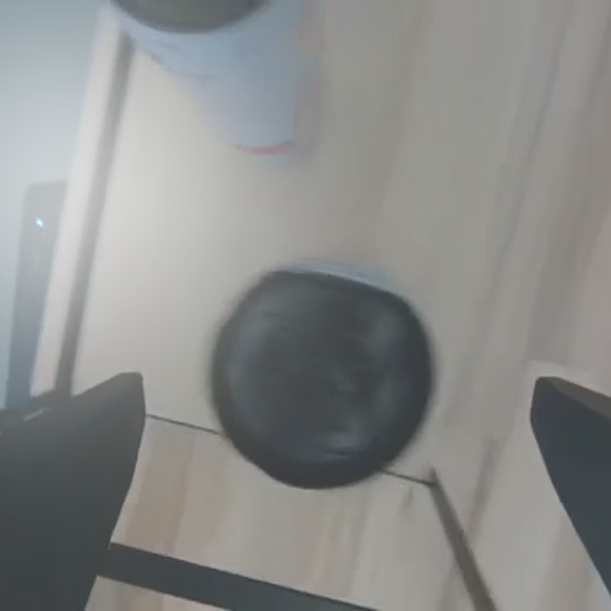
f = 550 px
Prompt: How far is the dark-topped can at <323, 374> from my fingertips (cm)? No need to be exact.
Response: ~2 cm

